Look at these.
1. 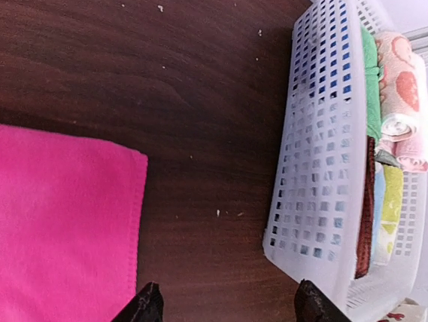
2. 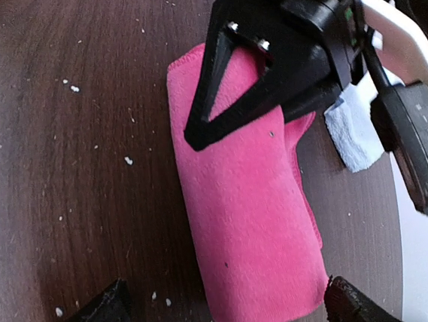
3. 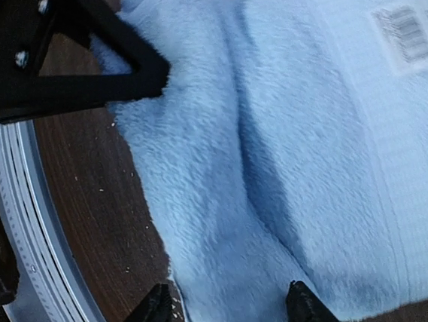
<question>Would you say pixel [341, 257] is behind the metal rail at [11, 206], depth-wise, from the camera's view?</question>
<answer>No</answer>
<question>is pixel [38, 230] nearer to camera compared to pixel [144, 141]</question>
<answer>No</answer>
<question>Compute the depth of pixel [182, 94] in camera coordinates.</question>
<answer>Roughly 4.0 inches</answer>
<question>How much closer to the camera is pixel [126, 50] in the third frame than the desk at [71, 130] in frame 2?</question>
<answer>0.9 inches</answer>
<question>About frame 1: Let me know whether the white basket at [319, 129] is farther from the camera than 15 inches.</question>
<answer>No</answer>
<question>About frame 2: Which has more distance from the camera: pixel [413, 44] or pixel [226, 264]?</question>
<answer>Pixel [226, 264]</answer>
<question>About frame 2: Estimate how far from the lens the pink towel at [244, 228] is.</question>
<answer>Roughly 4.1 inches</answer>
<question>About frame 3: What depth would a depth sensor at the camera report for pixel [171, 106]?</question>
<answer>Roughly 4.0 inches</answer>
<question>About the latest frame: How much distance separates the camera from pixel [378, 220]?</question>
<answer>Roughly 3.8 inches</answer>
